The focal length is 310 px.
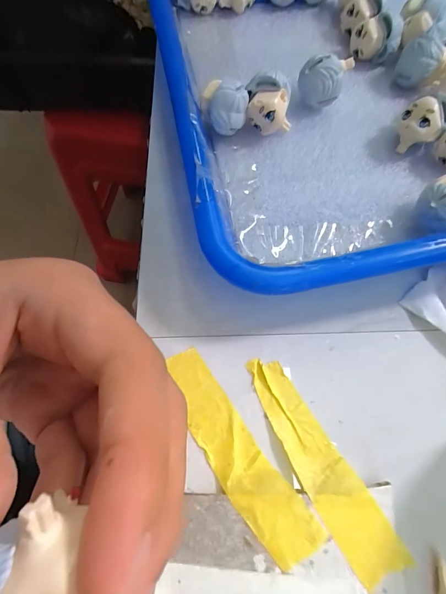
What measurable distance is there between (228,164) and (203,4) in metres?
0.129

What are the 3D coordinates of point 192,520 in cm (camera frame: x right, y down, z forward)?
(-1.1, 7.9, 11.1)

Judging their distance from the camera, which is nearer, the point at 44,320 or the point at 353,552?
the point at 44,320

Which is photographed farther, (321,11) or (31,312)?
(321,11)

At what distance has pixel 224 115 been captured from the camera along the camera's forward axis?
0.155 m

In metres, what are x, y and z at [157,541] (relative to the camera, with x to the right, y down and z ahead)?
(-0.014, 0.052, 0.066)

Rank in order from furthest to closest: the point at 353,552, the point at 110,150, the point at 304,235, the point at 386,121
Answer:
the point at 110,150 → the point at 386,121 → the point at 304,235 → the point at 353,552

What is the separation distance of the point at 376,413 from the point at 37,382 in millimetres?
128

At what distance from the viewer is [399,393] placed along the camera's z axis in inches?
5.14

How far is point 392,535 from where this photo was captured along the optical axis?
0.362 ft

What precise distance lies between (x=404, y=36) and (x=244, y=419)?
0.233 meters

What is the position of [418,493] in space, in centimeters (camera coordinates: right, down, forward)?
(7.4, 7.4, 11.7)

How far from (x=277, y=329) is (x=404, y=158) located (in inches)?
4.81

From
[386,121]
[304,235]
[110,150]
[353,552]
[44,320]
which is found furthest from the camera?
[110,150]

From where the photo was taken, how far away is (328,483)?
116 mm

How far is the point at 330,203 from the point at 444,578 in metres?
0.152

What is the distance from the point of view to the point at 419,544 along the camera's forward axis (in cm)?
11.0

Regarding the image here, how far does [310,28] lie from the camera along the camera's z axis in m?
0.214

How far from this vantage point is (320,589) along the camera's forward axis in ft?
0.337

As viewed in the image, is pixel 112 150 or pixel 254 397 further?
pixel 112 150

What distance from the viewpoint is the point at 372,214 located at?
0.155m

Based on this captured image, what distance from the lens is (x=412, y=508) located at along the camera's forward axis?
4.52 inches
